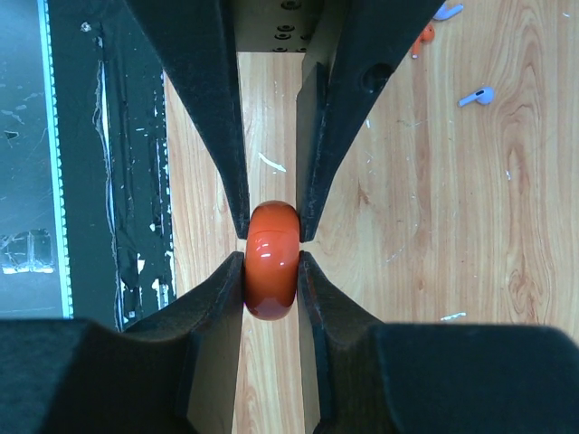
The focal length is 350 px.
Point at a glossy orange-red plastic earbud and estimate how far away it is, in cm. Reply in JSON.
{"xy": [272, 252], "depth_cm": 12.4}
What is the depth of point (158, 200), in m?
0.376
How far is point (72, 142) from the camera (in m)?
0.374
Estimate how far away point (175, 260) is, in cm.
37.9
